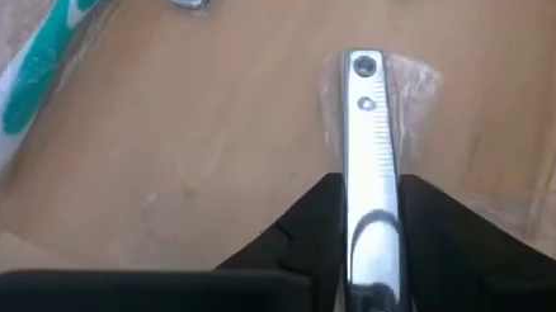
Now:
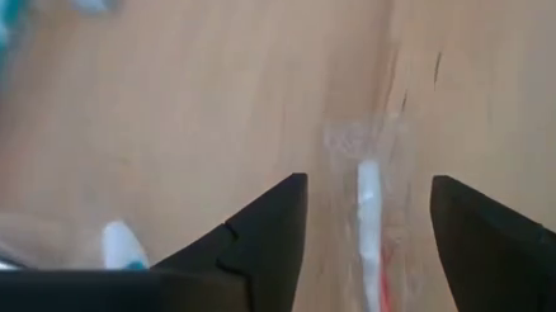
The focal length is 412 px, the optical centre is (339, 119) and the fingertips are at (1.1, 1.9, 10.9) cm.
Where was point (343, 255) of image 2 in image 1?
out of view
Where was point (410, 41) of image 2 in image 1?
out of view
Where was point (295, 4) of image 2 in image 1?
[436, 32]
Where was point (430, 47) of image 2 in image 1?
out of view
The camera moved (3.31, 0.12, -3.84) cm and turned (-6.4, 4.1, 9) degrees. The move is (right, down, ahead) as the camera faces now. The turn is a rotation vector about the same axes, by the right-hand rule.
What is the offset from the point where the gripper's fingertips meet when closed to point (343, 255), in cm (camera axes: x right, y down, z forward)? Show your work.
Same point in image 1: out of view, so can't triangulate
Estimated depth ~ 14.2 cm
Right of the camera = (x - centre x) * depth / focal length = (343 - 339) * 14.2 / 412 = 0.1 cm
Down from the camera = (y - centre y) * depth / focal length = (255 - 119) * 14.2 / 412 = 4.7 cm
From the fingertips = (right, down, depth) - fingertips = (0.1, 4.7, 14.2) - (1.1, 1.9, 10.9) = (-1.0, 2.8, 3.3) cm
If I closed now, would that point be between the fingertips? no
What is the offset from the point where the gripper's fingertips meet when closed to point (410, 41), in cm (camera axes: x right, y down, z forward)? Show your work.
Same point in image 1: out of view, so can't triangulate
Estimated depth ~ 16.0 cm
Right of the camera = (x - centre x) * depth / focal length = (410 - 339) * 16.0 / 412 = 2.8 cm
Down from the camera = (y - centre y) * depth / focal length = (41 - 119) * 16.0 / 412 = -3.0 cm
From the fingertips = (right, down, depth) - fingertips = (2.8, -3.0, 16.0) - (1.1, 1.9, 10.9) = (1.7, -4.9, 5.1) cm
If I closed now, would that point be between the fingertips? no
